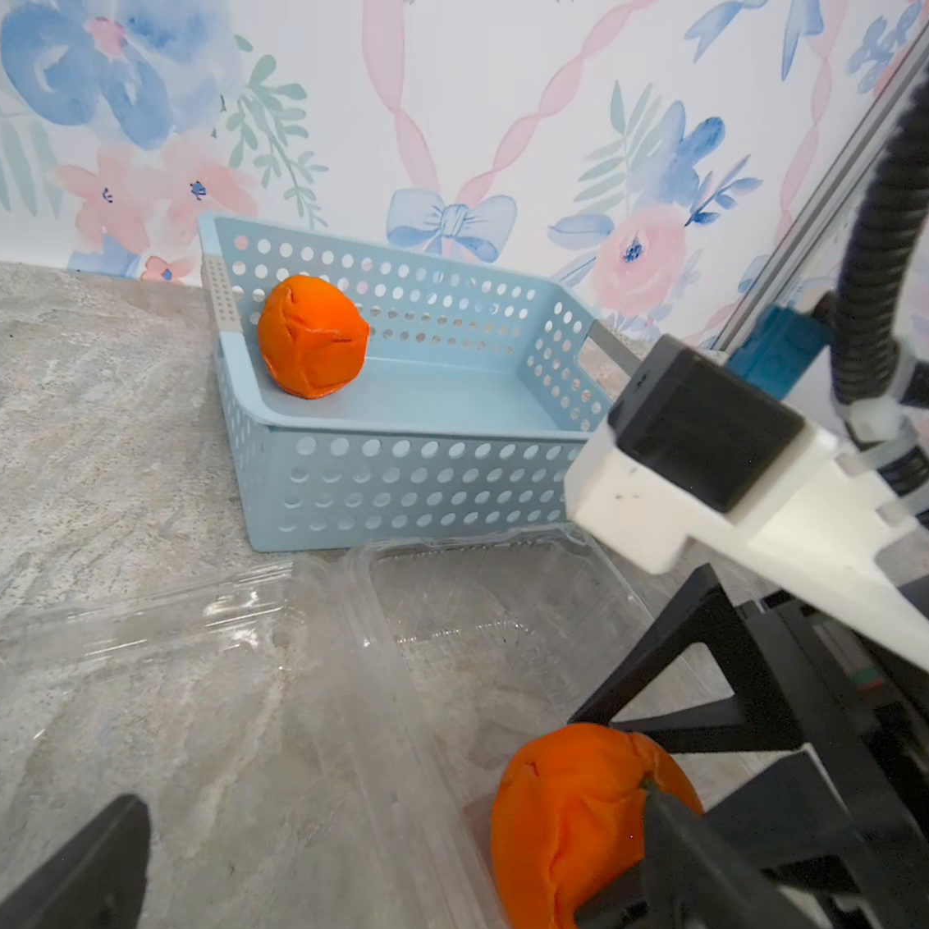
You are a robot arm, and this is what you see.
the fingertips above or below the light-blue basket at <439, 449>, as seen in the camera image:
below
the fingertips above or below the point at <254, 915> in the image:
above
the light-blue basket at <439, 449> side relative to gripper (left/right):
right
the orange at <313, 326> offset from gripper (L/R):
left by 0.054 metres
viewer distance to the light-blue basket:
0.262 metres
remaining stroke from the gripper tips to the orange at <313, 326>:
0.294 metres
